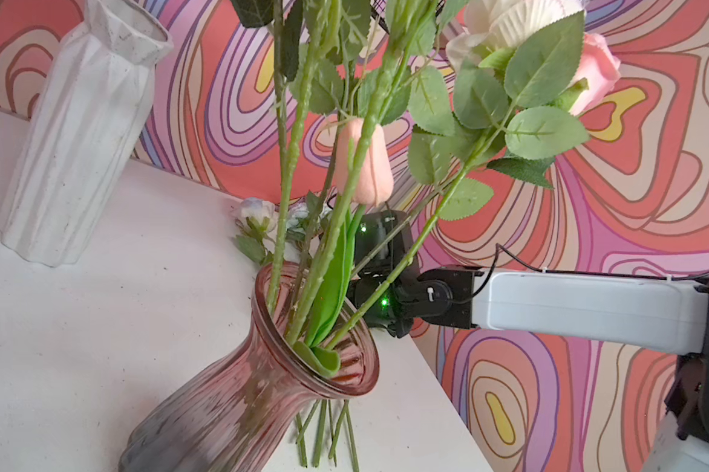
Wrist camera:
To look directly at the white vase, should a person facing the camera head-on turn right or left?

Right.

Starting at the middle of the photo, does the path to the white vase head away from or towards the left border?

Towards.

